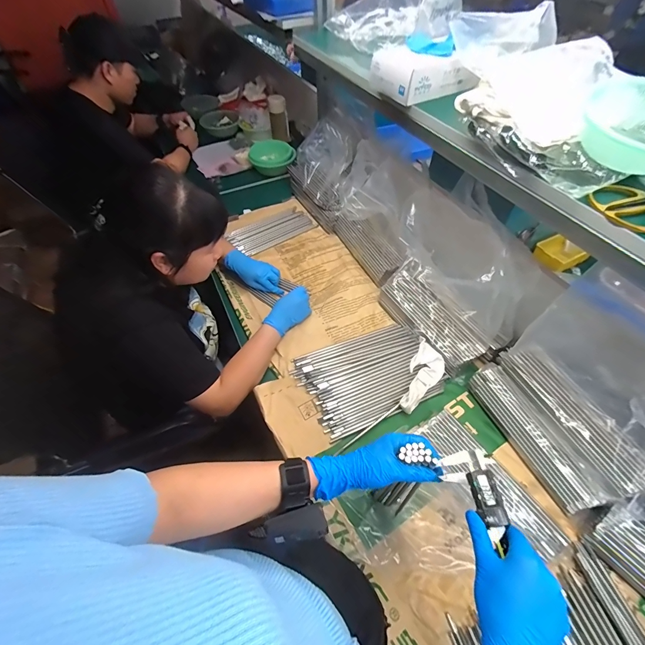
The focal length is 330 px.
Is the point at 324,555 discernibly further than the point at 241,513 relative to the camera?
Yes

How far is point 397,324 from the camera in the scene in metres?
0.874

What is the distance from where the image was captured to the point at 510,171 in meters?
0.476

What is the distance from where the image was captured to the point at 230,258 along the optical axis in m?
0.957

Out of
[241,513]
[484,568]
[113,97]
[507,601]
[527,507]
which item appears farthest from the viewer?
[113,97]

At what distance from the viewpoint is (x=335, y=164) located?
3.485 feet

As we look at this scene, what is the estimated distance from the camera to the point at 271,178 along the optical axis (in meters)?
1.324

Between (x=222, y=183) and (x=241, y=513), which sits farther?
(x=222, y=183)

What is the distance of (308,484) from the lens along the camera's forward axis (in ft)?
1.331

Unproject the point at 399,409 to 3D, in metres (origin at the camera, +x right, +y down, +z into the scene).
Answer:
(0.168, 0.191, 0.729)

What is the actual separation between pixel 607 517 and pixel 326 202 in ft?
3.247

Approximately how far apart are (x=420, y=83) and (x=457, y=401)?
649 millimetres

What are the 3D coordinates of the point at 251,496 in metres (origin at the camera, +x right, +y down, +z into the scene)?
(-0.082, 0.199, 0.380)

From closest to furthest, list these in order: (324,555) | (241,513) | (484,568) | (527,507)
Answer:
(484,568) < (241,513) < (324,555) < (527,507)

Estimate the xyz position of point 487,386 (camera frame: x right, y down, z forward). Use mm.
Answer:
(355, 137, 712)

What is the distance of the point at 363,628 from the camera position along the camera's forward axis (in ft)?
1.406

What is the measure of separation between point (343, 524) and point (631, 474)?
1.579 ft

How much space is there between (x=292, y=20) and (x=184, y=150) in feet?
2.024

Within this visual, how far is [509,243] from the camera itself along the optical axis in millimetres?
637

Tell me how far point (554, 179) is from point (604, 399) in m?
0.398

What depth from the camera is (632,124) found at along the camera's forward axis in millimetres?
511

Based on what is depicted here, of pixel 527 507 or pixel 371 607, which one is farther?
pixel 527 507

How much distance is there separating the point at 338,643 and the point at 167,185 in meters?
0.704
